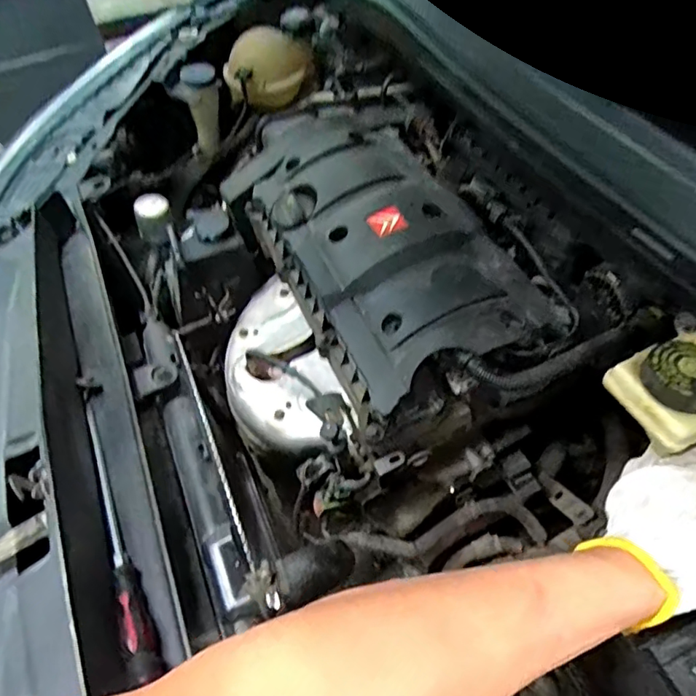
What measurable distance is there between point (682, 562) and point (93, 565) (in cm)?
41.1

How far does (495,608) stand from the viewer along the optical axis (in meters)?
0.282

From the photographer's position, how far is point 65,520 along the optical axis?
1.354 ft

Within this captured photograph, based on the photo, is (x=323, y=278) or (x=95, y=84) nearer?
(x=323, y=278)

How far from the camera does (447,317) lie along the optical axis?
510mm

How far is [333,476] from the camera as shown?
54.8 cm

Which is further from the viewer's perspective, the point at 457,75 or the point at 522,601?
the point at 457,75

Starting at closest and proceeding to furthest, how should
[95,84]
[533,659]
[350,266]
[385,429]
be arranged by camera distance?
[533,659], [385,429], [350,266], [95,84]

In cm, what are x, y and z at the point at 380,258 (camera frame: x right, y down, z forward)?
(3.5, -9.5, 55.8)

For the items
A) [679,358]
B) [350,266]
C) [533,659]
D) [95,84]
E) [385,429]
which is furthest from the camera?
[95,84]

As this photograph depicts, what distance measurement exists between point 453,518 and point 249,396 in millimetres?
290

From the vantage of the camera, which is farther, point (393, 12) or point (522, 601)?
point (393, 12)

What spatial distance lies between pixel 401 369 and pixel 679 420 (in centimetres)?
22.9

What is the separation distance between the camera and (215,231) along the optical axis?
2.331ft

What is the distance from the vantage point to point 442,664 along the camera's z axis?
0.865 ft

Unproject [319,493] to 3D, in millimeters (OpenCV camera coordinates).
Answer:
(-30, 154, 557)

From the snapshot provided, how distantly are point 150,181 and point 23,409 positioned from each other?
0.525 m

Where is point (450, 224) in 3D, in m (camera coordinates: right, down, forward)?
(0.111, -0.134, 0.573)

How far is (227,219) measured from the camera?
0.713 meters

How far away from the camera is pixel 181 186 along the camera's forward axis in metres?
0.990

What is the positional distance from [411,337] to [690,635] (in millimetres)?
305

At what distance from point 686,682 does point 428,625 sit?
0.591 ft

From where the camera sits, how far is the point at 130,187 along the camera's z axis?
0.907 metres
